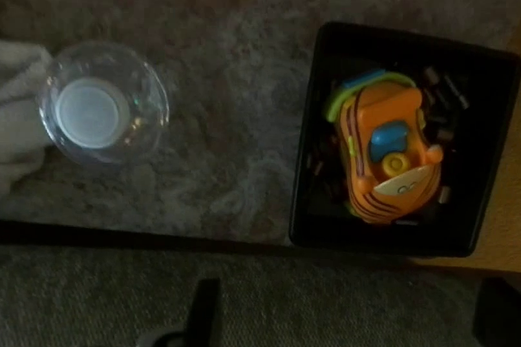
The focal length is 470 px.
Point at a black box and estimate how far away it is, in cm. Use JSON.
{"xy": [393, 244], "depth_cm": 41.6}
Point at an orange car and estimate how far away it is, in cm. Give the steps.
Pixel: (390, 142)
Edge pixels: (367, 74), (406, 214)
Size in pixels = sqrt((406 - 367)^2 + (214 - 74)^2) = 145 px
Actual size ≈ 11.4 cm
Distance from the camera = focal length * actual size / size in pixels = 470 * 11.4 / 145 = 37.0 cm
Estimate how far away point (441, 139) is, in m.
0.414
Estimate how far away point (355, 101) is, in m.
0.343
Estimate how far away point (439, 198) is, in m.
0.435
